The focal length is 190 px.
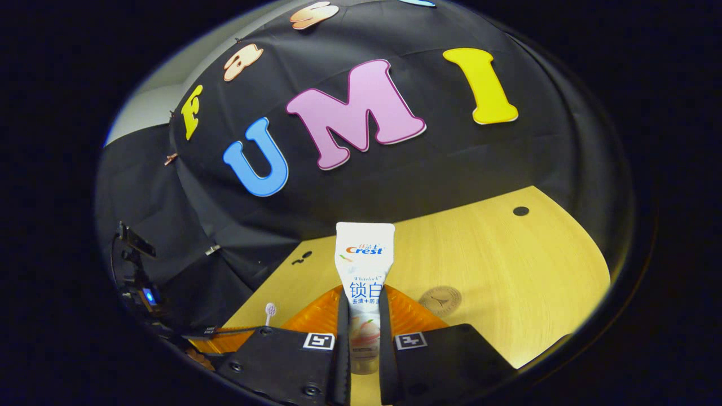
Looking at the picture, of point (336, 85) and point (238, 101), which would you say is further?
point (238, 101)

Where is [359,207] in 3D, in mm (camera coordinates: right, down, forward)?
(-9, 0, 670)

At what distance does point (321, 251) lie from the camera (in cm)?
74.7

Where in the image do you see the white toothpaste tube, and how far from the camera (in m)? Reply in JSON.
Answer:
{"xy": [364, 265], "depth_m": 0.120}

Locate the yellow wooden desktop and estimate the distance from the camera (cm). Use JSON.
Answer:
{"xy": [507, 270], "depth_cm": 26.0}

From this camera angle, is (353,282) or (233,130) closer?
(353,282)

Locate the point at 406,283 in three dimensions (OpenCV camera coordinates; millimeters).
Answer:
(107, 206, 388)

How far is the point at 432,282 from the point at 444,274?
0.03 metres

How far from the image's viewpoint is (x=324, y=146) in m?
0.53

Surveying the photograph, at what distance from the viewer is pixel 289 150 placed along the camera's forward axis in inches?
21.93

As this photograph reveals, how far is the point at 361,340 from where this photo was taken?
0.08m

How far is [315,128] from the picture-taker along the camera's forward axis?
1.634 ft

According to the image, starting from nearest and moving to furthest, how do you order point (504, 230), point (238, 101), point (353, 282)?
1. point (353, 282)
2. point (504, 230)
3. point (238, 101)

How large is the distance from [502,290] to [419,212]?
439 mm

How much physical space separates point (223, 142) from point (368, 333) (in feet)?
2.77

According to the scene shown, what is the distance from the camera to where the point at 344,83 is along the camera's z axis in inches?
15.65

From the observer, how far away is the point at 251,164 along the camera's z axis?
609 mm

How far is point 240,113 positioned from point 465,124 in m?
0.79

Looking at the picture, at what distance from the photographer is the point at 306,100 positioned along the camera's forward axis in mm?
444
